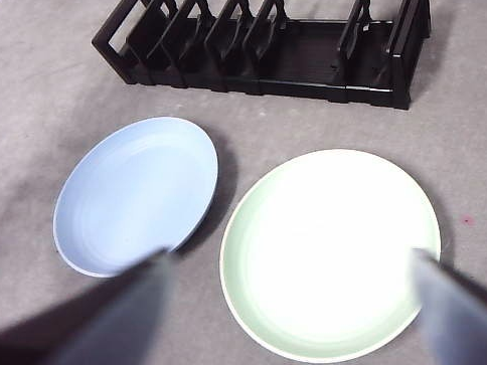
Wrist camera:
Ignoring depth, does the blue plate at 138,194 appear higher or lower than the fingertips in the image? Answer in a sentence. In the image, the blue plate at 138,194 appears higher than the fingertips.
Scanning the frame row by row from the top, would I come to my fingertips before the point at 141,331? Yes.
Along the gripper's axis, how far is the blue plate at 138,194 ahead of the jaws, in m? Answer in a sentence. Projected onto the approach axis, the distance from the fingertips to the blue plate at 138,194 comes to 0.367 metres.
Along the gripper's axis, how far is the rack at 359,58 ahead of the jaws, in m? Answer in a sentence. Projected onto the approach axis, the distance from the fingertips to the rack at 359,58 comes to 0.431 metres.
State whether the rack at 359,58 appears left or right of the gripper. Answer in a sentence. With the gripper as reference, the rack at 359,58 sits to the right.
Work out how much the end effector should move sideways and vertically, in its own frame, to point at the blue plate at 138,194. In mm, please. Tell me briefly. Move 186 millimetres to the left and 145 millimetres down.
